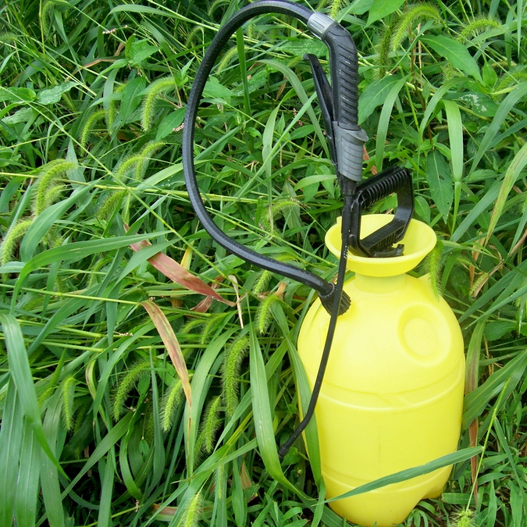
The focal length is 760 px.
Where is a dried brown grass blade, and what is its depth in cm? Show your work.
Position in the image: (170, 345)
Edges: (149, 300), (191, 404)
Size in pixels = √((191 − 149)² + (404 − 300)²) = 112 px
True size ≈ 15.1 cm
Distance from the camera = focal length × true size ÷ size in pixels = 760 × 15.1 ÷ 112 = 102.5 cm
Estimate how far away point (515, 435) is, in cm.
112.3
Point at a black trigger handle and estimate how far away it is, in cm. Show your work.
Position in the image: (324, 101)
Edges: (314, 55), (336, 164)
Size in pixels = √((336 − 314)² + (164 − 55)²) = 111 px
True size ≈ 12.6 cm
Distance from the camera = focal length × true size ÷ size in pixels = 760 × 12.6 ÷ 111 = 86.3 cm
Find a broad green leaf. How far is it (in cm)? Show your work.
Position in the image: (413, 471)
Edges: (327, 501), (482, 448)
Size in pixels = √((482 − 327)² + (501 − 448)²) = 164 px
True size ≈ 19.8 cm
Distance from the camera = focal length × true size ÷ size in pixels = 760 × 19.8 ÷ 164 = 91.8 cm
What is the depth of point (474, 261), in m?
1.14
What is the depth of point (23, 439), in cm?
95.0
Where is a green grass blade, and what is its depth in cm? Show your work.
Position in the image: (265, 416)
Edges: (249, 333), (280, 483)
Size in pixels = √((280 − 249)² + (483 − 333)²) = 153 px
True size ≈ 19.3 cm
Distance from the camera = focal length × true size ÷ size in pixels = 760 × 19.3 ÷ 153 = 95.9 cm
